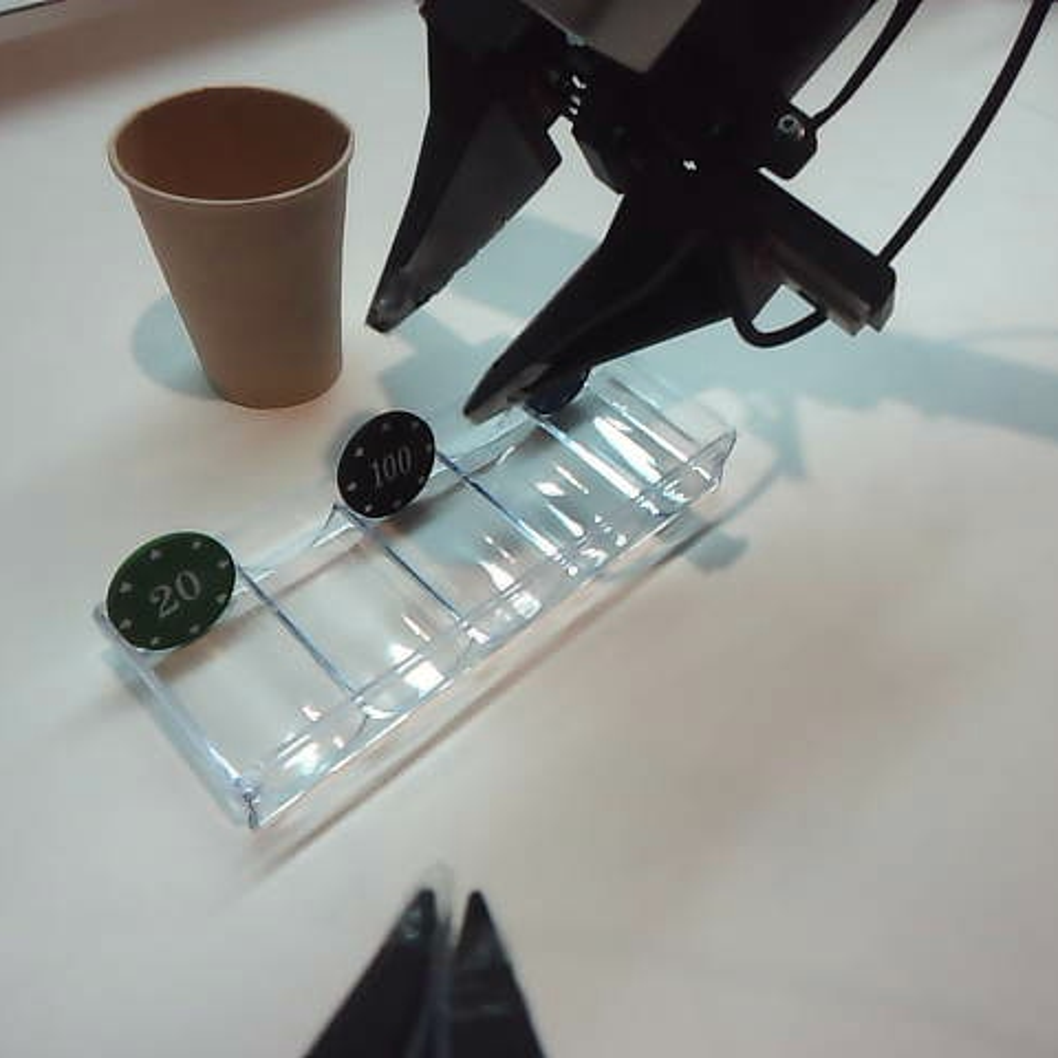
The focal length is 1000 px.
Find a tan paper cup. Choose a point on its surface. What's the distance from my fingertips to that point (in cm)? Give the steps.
Where the fingertips would meet: pixel (445, 932), depth ≈ 9.5 cm
Tan paper cup: pixel (232, 175), depth ≈ 36.2 cm
Ahead = object depth − fingertip depth = 36.2 − 9.5 = 26.7 cm
Right of the fingertips ≈ -10.3 cm
Down from the fingertips ≈ -16.7 cm
Total distance = √(ahead² + right² + down²) = √(26.7² + (-10.3)² + (-16.7)²) = 33.1 cm
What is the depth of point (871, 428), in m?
0.391
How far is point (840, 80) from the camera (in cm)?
57.9
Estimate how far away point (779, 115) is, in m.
0.253
